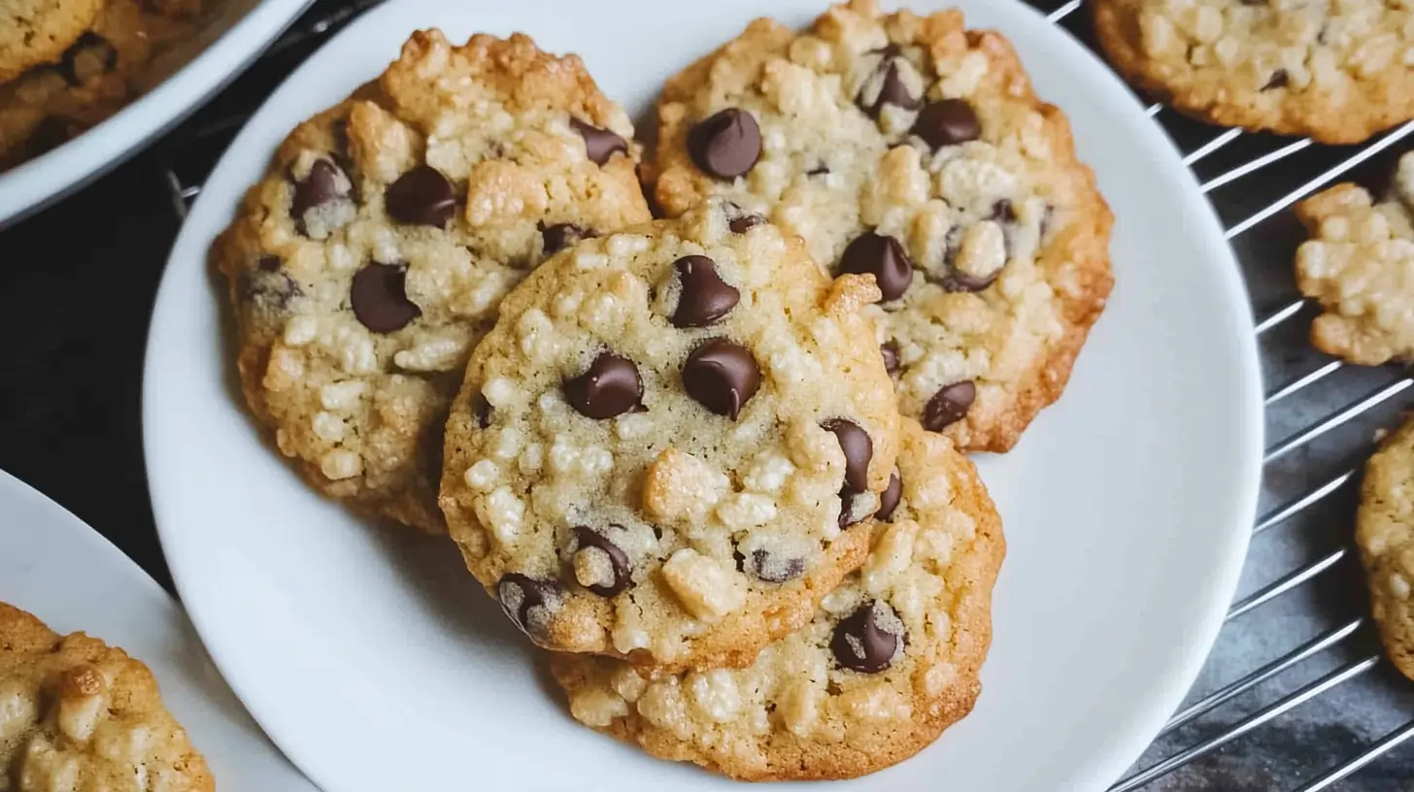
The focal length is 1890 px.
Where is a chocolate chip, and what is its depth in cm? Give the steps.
Pixel: (722, 377)
Opposite edges: (694, 349), (747, 401)
Size in pixels = √((747 - 694)² + (401 - 349)²) = 74 px
Actual size ≈ 1.0 cm
Depth = focal length · actual size / size in pixels = 1890 · 1.0 / 74 = 25.5 cm
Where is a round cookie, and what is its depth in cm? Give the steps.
Pixel: (410, 250)
Opposite edges: (283, 450), (538, 51)
Size in pixels = √((538 - 283)² + (450 - 51)²) = 474 px
Actual size ≈ 7.4 cm
Depth = focal length · actual size / size in pixels = 1890 · 7.4 / 474 = 29.5 cm
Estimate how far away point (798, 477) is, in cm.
27.1
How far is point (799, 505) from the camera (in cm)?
27.1
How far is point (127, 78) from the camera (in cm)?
29.6
